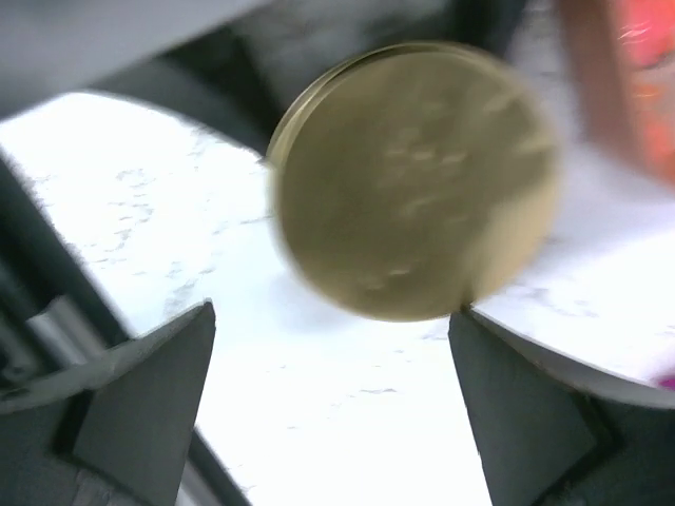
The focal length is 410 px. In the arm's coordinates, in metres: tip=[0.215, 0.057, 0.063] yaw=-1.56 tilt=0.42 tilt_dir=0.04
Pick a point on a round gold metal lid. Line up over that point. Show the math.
Round gold metal lid: at (416, 174)
Where the gripper would land: (332, 246)
Gap right in the image: about 0.025 m
Gap up in the image: about 0.054 m
Image right, in the arm's axes = (cos(yaw), sin(yaw)) = (cos(-1.56), sin(-1.56)) = (0.011, -1.000)
Image up, in the arm's axes = (-sin(yaw), cos(yaw)) = (1.000, 0.011)
Move = gap right * image right + gap up * image up = 0.025 * (0.011, -1.000) + 0.054 * (1.000, 0.011) = (0.054, -0.024) m
New position = tip + move = (0.215, 0.057) + (0.054, -0.024) = (0.269, 0.033) m
Length of the move = sqrt(0.054^2 + (-0.024)^2) = 0.059 m
Lined up before moving (within 0.02 m)? 0.059 >= 0.02, so no
